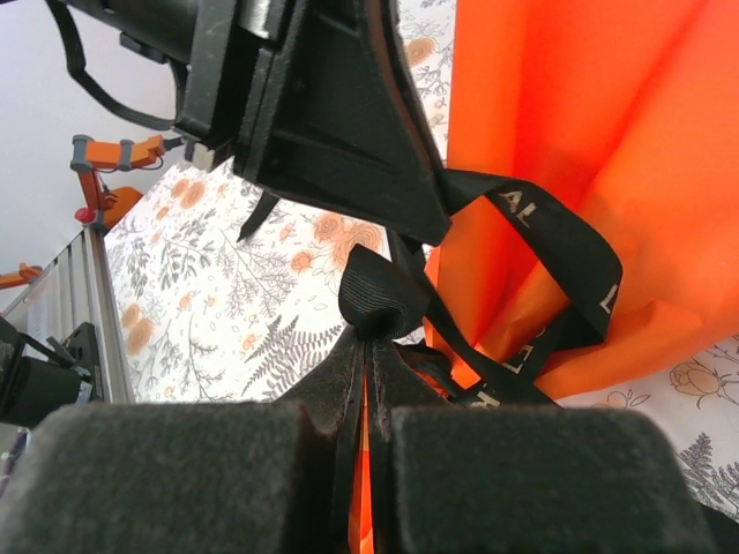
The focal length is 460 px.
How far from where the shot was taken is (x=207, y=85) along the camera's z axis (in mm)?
138

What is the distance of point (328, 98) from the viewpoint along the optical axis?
15.2 centimetres

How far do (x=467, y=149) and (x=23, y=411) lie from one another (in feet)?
1.495

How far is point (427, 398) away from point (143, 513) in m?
0.061

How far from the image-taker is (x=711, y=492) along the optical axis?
0.638 feet

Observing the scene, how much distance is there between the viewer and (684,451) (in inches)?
8.07

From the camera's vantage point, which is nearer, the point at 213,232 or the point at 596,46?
the point at 596,46

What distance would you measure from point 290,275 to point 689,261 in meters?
0.293

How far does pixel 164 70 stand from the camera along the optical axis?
61.2cm

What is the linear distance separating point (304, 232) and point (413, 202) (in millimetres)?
251

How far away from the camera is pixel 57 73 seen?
55.5 cm

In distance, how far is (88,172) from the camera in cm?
63.8

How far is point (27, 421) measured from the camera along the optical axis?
0.415m

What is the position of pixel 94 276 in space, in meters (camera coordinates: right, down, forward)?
(-0.364, 0.002, 0.590)

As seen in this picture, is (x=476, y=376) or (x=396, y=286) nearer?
(x=396, y=286)

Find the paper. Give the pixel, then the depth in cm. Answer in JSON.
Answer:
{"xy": [601, 173], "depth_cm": 19.4}

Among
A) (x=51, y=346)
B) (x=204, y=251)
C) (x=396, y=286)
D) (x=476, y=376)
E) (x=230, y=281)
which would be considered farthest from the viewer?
(x=51, y=346)

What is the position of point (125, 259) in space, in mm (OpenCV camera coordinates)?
(-310, -20, 568)
